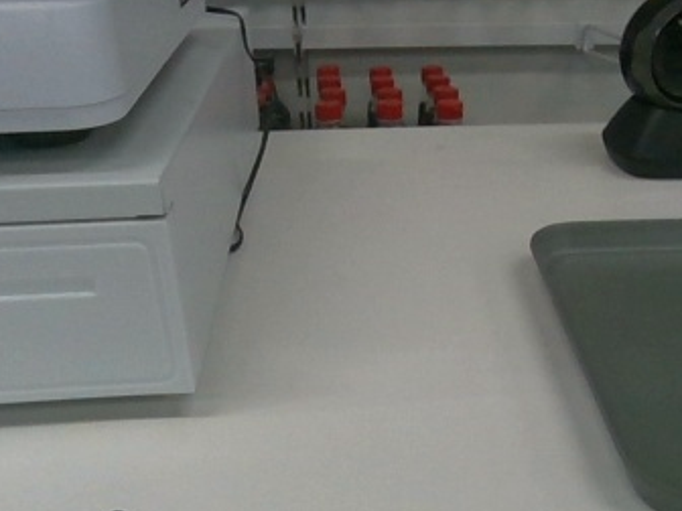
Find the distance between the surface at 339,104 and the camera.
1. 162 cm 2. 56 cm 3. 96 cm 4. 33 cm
3.
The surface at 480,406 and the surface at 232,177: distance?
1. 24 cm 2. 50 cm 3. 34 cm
1.
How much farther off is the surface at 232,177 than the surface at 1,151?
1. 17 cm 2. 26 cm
1.
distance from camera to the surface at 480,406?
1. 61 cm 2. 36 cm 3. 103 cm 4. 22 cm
2.
